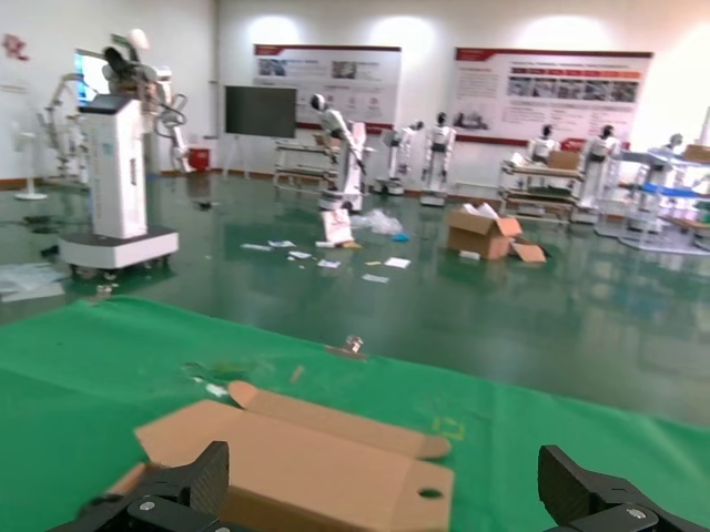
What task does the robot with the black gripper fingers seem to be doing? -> It seems to be handling or folding a cardboard box on the covered work surface.
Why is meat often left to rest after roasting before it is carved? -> Resting helps the meat keep more of its juices when it is cut.
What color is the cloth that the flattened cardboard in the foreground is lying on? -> Green
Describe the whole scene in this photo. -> A piece of cut cardboard lies on a cloth-covered surface in front of two black gripper parts. Behind it is a large room with a shiny green floor, several robots, carts and an open cardboard box, with papers and plastic scattered about. Large posters and a dark screen stand out along the white wall at the back.
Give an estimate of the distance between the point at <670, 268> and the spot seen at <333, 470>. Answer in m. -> 5.04 m
